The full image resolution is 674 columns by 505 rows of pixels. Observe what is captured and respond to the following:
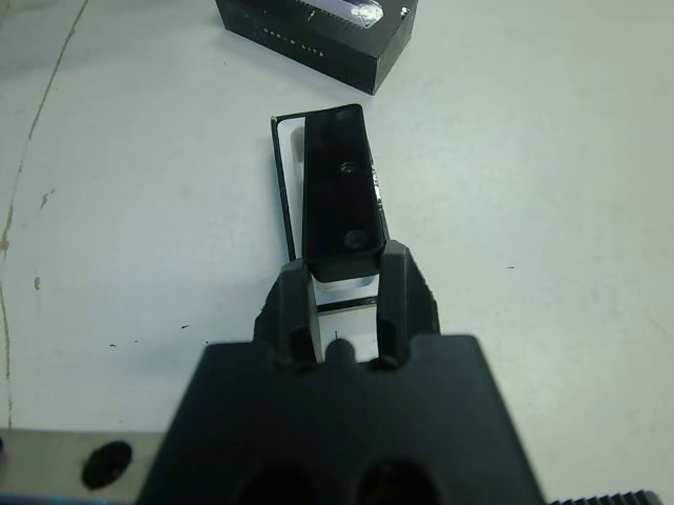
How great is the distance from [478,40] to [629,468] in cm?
26.2

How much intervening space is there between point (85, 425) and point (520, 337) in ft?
0.724

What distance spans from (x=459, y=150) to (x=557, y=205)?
0.064 meters

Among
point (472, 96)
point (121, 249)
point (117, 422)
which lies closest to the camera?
point (117, 422)

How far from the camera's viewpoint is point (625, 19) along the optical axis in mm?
213

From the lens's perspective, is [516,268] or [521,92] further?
[521,92]

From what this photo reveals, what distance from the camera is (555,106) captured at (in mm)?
194

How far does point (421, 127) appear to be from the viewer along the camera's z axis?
0.191 m

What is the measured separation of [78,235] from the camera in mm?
173

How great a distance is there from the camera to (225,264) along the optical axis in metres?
0.169

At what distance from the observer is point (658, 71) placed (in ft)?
0.663

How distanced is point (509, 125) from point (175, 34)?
0.743 feet

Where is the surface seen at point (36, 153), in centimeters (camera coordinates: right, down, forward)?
(-19.1, -7.2, 18.5)

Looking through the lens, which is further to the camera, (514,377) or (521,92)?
(521,92)

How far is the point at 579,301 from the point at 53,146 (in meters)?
0.318

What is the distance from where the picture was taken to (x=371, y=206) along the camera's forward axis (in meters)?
0.119

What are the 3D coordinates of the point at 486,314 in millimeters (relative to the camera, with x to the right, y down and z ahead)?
(72, 23, 164)

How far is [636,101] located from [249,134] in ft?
0.814

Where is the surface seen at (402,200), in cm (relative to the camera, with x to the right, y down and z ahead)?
(3.1, -4.0, 17.9)

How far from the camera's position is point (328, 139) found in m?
0.135

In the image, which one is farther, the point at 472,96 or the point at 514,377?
the point at 472,96

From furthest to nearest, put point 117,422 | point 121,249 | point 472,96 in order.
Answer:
1. point 472,96
2. point 121,249
3. point 117,422

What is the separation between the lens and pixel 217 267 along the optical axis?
6.63 inches
